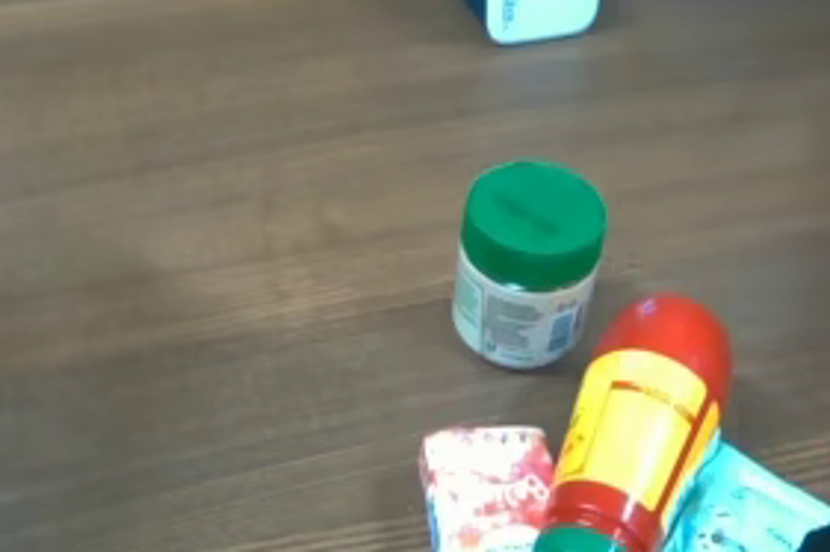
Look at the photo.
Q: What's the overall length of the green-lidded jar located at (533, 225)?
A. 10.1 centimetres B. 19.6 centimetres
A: A
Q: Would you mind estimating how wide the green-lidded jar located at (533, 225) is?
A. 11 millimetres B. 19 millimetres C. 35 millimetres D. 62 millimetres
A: D
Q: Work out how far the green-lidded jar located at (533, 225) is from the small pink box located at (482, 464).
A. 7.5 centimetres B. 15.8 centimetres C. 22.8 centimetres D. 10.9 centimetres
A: D
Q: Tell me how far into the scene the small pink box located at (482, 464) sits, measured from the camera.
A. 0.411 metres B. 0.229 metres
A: A
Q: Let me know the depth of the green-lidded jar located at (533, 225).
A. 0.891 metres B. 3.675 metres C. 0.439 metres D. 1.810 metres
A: C
